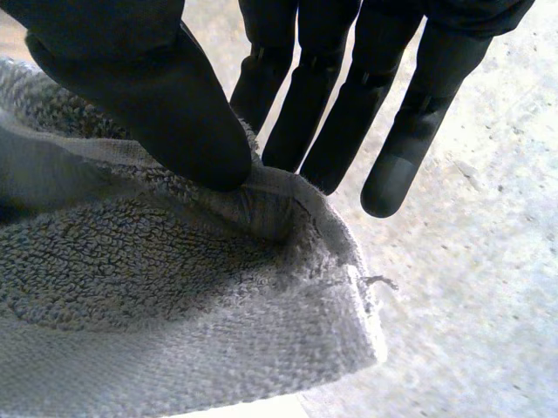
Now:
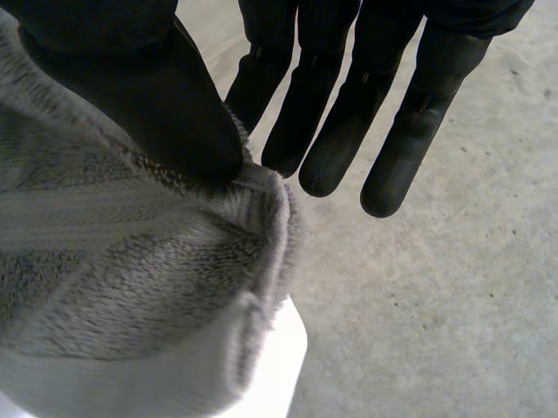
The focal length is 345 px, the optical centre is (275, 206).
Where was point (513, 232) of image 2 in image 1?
[515, 317]
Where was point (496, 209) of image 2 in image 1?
[491, 297]
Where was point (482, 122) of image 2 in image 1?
[453, 220]
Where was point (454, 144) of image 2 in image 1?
[434, 243]
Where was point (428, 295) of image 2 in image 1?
[453, 397]
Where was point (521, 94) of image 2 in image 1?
[479, 192]
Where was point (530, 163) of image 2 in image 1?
[507, 250]
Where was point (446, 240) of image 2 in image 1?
[454, 336]
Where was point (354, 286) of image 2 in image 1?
[376, 399]
